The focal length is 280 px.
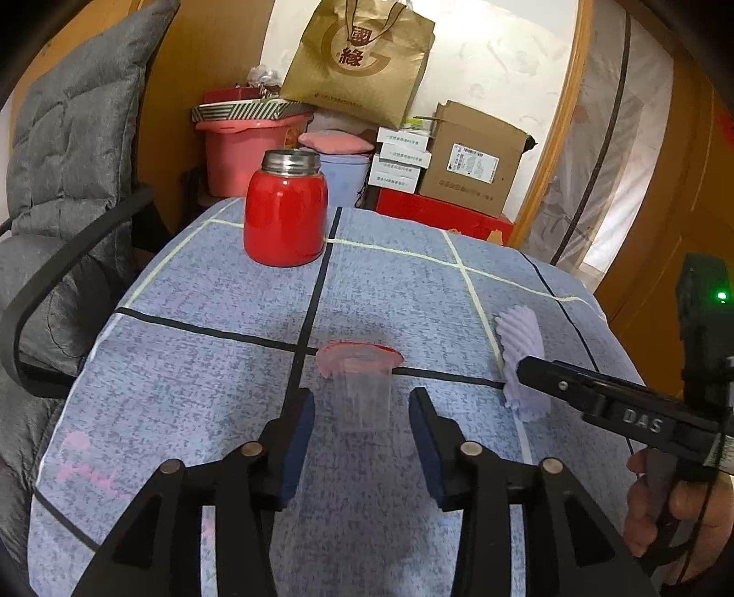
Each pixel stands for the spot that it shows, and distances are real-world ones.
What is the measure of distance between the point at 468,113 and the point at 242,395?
0.716m

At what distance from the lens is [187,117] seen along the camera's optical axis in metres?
0.406

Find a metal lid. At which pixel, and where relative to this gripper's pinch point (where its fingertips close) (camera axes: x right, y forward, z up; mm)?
(291, 163), offset (-62, 80, 171)

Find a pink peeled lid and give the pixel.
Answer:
(358, 357)

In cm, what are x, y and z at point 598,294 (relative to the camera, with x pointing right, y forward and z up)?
(132.1, 117.3, 15.3)

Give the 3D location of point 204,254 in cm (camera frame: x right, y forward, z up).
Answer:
(-15.7, 24.1, 6.6)

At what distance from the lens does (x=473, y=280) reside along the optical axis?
0.993 feet

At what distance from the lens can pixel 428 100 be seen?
62.3 cm

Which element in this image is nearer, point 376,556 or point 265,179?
point 376,556

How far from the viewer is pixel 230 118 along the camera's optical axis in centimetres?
43.4

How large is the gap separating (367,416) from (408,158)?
62.8 cm

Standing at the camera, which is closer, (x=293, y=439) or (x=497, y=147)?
(x=293, y=439)

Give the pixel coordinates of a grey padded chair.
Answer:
(59,184)

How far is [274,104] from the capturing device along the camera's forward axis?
1.404ft

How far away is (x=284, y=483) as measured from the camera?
0.226 feet

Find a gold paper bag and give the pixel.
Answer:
(362,60)

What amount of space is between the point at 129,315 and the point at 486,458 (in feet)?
0.799

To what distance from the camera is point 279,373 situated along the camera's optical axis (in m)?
0.167

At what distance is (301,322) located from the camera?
0.664 ft

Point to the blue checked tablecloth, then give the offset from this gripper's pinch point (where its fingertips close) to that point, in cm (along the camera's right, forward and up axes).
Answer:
[219,368], offset (-8.9, 2.8, 0.6)

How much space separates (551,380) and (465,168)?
2.104ft
